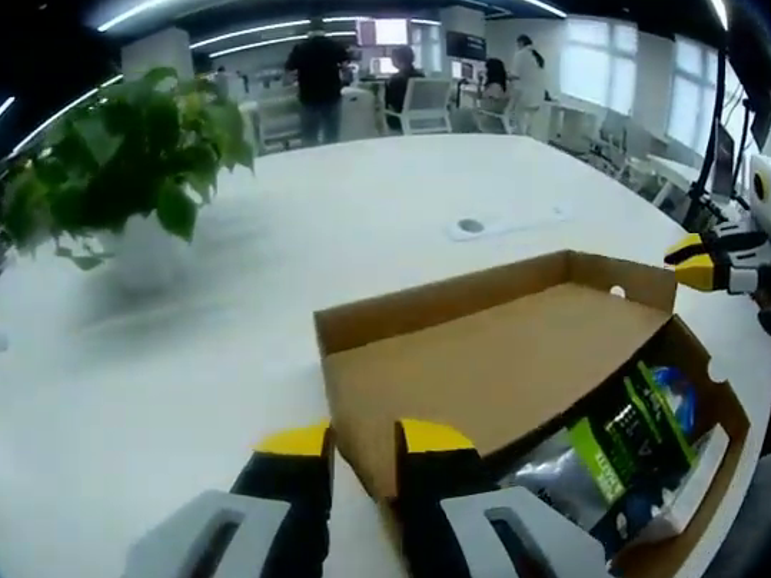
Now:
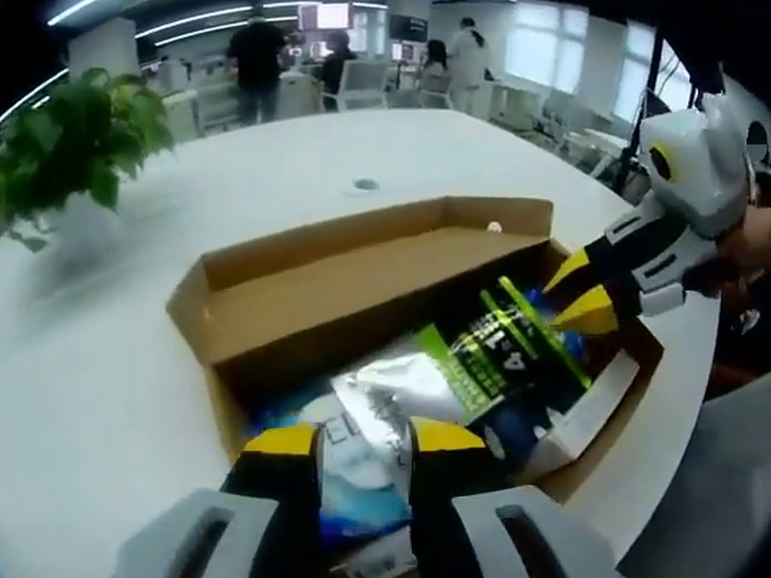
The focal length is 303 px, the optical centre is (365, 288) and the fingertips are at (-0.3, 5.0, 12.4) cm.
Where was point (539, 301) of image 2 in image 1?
[666, 383]
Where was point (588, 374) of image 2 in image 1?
[693, 451]
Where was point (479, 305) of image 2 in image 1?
[623, 394]
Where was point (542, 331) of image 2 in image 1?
[667, 414]
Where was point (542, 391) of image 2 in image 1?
[661, 472]
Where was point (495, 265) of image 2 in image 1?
[636, 354]
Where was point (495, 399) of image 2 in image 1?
[628, 487]
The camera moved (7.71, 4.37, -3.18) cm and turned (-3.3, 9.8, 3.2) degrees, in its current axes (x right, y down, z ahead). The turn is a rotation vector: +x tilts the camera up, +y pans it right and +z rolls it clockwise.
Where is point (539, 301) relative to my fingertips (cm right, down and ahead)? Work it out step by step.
Match in image 1: (666, 383)
Lens distortion: too large to triangulate
Depth by eye ≈ 22.3 cm
Right of the camera ≈ 14.5 cm
Down from the camera ≈ 1.1 cm
From the fingertips = (right, down, depth) − fingertips = (14.5, 1.1, 22.3) − (-0.3, 5.0, 12.4) = (14.8, -3.9, 9.9) cm
Between the fingers? no
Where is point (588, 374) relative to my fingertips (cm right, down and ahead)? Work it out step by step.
Match in image 1: (693, 451)
Lens distortion: too large to triangulate
Depth by eye ≈ 18.0 cm
Right of the camera ≈ 17.2 cm
Down from the camera ≈ 6.6 cm
From the fingertips = (right, down, depth) − fingertips = (17.2, 6.6, 18.0) − (-0.3, 5.0, 12.4) = (17.5, 1.6, 5.6) cm
Between the fingers? no
